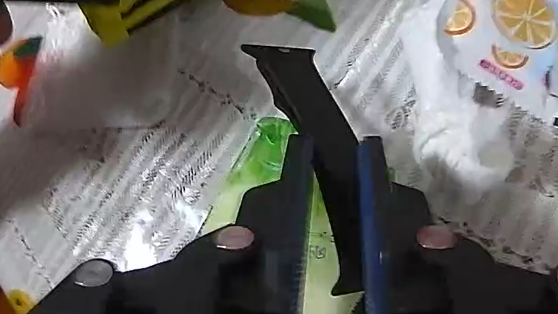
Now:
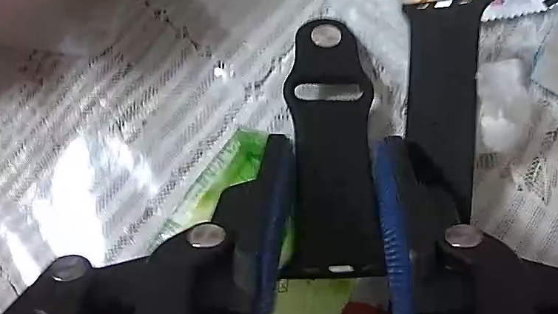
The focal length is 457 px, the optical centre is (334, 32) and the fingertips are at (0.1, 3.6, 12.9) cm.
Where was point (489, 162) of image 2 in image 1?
[519, 175]
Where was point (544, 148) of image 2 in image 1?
out of view
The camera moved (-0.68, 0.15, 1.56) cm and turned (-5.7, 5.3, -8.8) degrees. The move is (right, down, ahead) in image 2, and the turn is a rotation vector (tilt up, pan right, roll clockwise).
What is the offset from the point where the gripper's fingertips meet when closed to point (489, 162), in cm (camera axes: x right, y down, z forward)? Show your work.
Same point in image 1: (519, 175)
Lens distortion: too large to triangulate
Depth ≈ 13.5 cm
Right of the camera ≈ 4.9 cm
Down from the camera ≈ 4.1 cm
From the fingertips = (right, down, depth) - fingertips = (4.9, 4.1, 13.5) - (0.1, 3.6, 12.9) = (4.8, 0.5, 0.6) cm
Between the fingers? maybe
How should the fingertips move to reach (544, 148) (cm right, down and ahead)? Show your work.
Same point in image 1: out of view, so can't triangulate
Depth ≈ 13.6 cm
Right of the camera ≈ 6.9 cm
Down from the camera ≈ 3.8 cm
From the fingertips = (right, down, depth) - fingertips = (6.9, 3.8, 13.6) - (0.1, 3.6, 12.9) = (6.8, 0.2, 0.7) cm
Between the fingers? no
